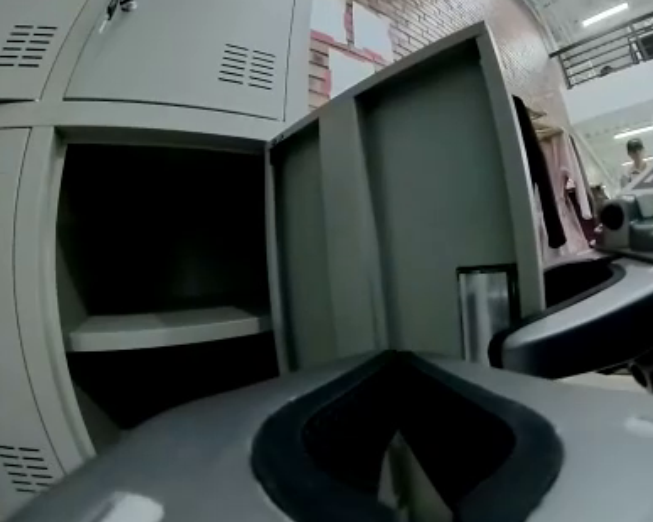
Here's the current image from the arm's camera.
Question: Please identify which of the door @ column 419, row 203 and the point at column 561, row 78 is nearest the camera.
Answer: The door @ column 419, row 203

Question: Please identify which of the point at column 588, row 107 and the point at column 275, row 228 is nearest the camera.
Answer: The point at column 275, row 228

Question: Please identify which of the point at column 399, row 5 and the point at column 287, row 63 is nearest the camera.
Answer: The point at column 287, row 63

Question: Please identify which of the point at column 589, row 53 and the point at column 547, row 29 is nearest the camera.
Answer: The point at column 589, row 53

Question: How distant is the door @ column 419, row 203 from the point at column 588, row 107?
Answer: 4.40 m

